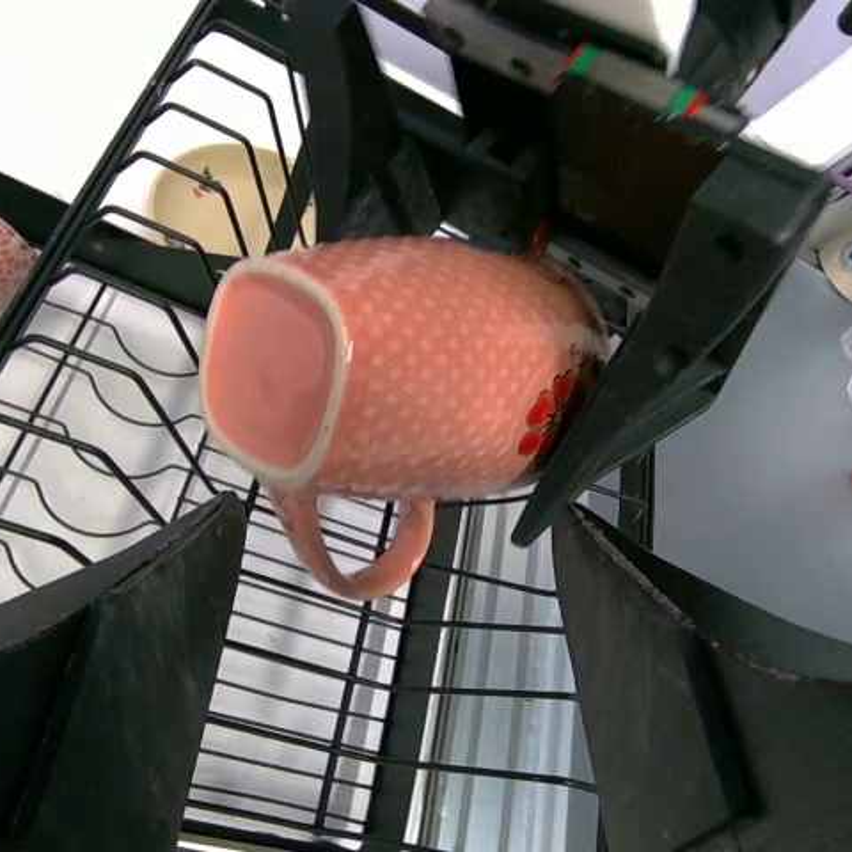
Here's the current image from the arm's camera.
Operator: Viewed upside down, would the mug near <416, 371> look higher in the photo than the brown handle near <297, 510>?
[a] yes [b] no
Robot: [b]
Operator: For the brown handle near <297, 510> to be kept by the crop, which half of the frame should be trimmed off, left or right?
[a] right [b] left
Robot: [a]
